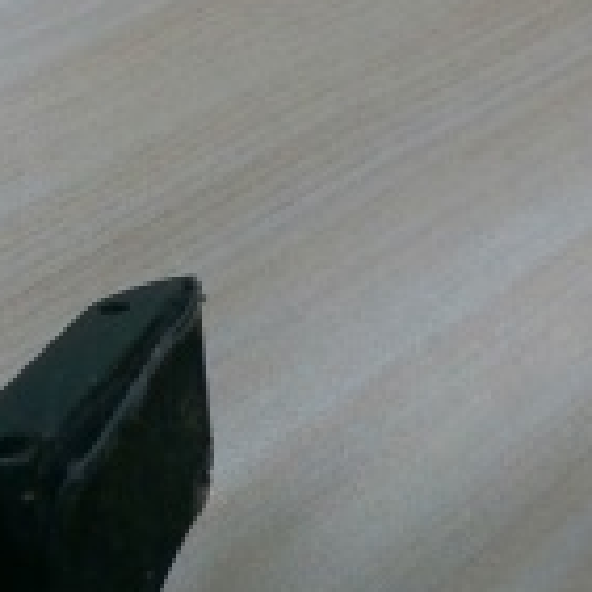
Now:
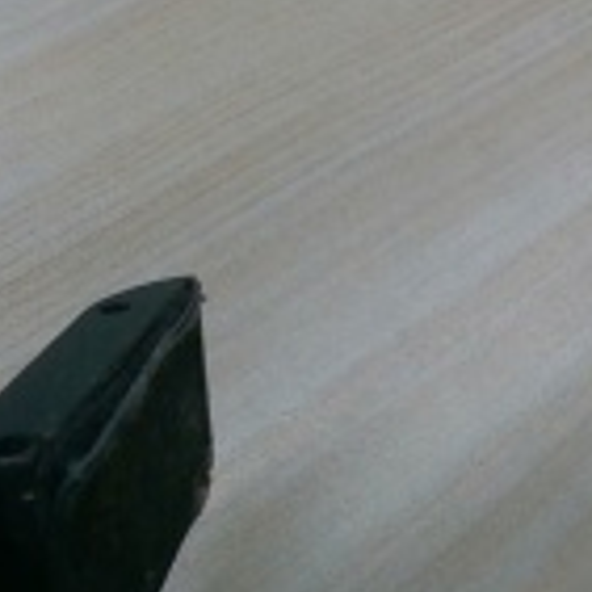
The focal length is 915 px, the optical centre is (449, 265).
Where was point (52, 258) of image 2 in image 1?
[86, 256]
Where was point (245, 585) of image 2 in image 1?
[276, 586]
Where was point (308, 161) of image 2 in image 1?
[340, 164]
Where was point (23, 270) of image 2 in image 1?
[57, 268]
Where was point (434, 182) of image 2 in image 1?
[465, 187]
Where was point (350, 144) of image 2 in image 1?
[381, 148]
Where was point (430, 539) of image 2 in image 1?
[460, 543]
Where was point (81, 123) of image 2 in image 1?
[115, 123]
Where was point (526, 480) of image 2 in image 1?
[556, 486]
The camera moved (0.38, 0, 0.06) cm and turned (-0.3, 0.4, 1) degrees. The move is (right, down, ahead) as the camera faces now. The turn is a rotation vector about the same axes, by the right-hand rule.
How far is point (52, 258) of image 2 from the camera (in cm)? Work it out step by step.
Same point in image 1: (86, 256)
Lens distortion: small
Without the rotation = (86, 256) rotated by (0.3, -0.4, -1) degrees = (78, 258)
Parallax in x = 78 - 52 = 26 px
Pixels from centre = 78 - 449 = -371 px
Depth = (focal length · move right - pixels from centre · move ahead) / parallax = (915 · 0.38 - (-371) · 0.06) / 26 = (347.7 - (-22.26)) / 26 = 369.96 / 26 = 14.2 cm
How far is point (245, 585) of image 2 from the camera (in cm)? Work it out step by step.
Same point in image 1: (276, 586)
Lens distortion: small
Without the rotation = (276, 586) rotated by (0.3, -0.4, -1) degrees = (275, 584)
Parallax in x = 275 - 245 = 30 px
Pixels from centre = 275 - 449 = -174 px
Depth = (focal length · move right - pixels from centre · move ahead) / parallax = (915 · 0.38 - (-174) · 0.06) / 30 = (347.7 - (-10.44)) / 30 = 358.14 / 30 = 11.9 cm
